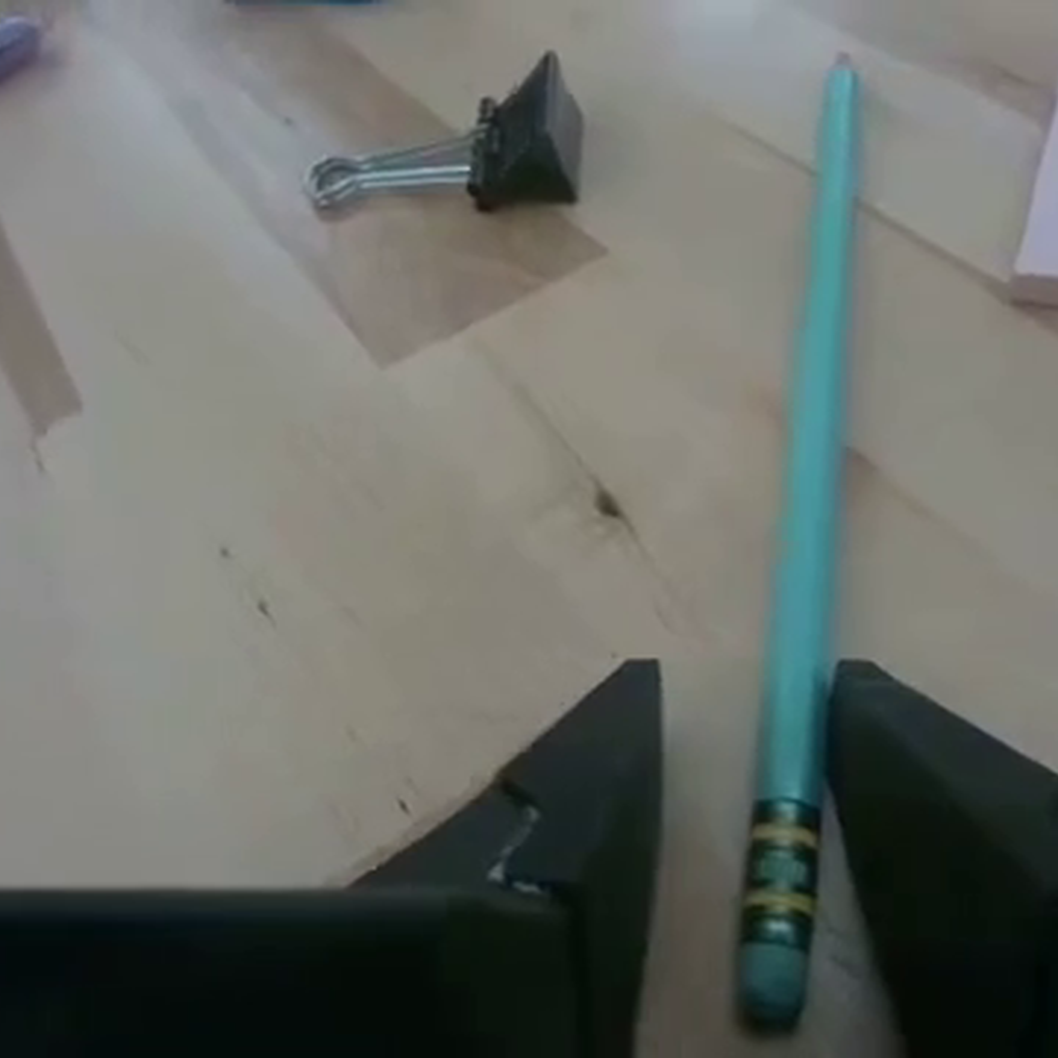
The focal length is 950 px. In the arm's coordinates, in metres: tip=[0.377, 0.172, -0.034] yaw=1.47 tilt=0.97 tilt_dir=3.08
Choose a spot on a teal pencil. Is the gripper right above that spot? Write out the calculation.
Teal pencil: pixel (806, 442)
Where the gripper would land: (753, 698)
Error right in the picture ≈ 0.007 m
Error up in the picture ≈ 0.023 m
Picture right, in the arm's axes = (cos(yaw), sin(yaw)) = (cos(1.47), sin(1.47)) = (0.101, 0.995)
Picture up, in the arm's axes = (-sin(yaw), cos(yaw)) = (-0.995, 0.101)
Move = error right × picture right + error up × picture up = 0.007 × (0.101, 0.995) + 0.023 × (-0.995, 0.101) = (-0.022, 0.009) m
Target = tip + move = (0.377, 0.172) + (-0.022, 0.009) = (0.355, 0.181) m
Distance to move = √((-0.022)² + 0.009²) = 0.024 m
Lined up (within 0.02 m)? 0.024 ≥ 0.02, so no
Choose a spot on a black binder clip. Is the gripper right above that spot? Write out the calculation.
Black binder clip: pixel (489, 148)
Where the gripper would land: (753, 698)
Error right in the picture ≈ -0.037 m
Error up in the picture ≈ 0.084 m
Picture right, in the arm's axes = (cos(yaw), sin(yaw)) = (cos(1.47), sin(1.47)) = (0.101, 0.995)
Picture up, in the arm's axes = (-sin(yaw), cos(yaw)) = (-0.995, 0.101)
Move = error right × picture right + error up × picture up = -0.037 × (0.101, 0.995) + 0.084 × (-0.995, 0.101) = (-0.087, -0.028) m
Target = tip + move = (0.377, 0.172) + (-0.087, -0.028) = (0.290, 0.144) m
Distance to move = √((-0.087)² + (-0.028)²) = 0.091 m
Lined up (within 0.02 m)? 0.091 ≥ 0.02, so no
